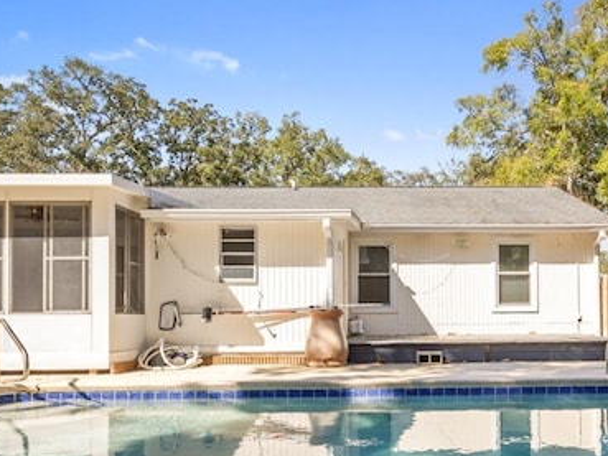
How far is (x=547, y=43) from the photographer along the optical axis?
23902mm

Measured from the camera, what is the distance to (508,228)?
11.6 metres

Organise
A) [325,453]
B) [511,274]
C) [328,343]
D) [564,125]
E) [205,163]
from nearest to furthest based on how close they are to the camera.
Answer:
[325,453]
[328,343]
[511,274]
[564,125]
[205,163]

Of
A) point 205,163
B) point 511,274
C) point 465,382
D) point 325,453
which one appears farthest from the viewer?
point 205,163

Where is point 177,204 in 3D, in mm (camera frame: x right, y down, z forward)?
(-2198, -391, 11252)

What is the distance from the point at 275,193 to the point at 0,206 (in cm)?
529

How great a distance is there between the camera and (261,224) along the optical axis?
1078cm

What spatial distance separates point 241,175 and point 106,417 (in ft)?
66.0

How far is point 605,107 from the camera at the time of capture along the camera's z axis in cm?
2160

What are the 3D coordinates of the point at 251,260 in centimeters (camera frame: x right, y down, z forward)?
(-88, 56, 1074)

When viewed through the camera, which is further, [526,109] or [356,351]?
[526,109]

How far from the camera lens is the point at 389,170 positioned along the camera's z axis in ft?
120

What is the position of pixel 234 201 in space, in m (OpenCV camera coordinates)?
(-1.32, -0.50, 12.42)

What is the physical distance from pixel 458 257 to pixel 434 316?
124 centimetres

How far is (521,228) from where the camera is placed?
11549 millimetres

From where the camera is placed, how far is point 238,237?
10.8 metres

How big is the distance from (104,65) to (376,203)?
1949 centimetres

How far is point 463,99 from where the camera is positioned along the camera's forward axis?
25.2 meters

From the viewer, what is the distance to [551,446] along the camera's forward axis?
579 centimetres

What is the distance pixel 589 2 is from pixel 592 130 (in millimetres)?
4842

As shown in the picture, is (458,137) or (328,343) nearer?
(328,343)

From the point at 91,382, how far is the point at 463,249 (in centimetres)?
709

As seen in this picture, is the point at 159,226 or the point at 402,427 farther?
the point at 159,226
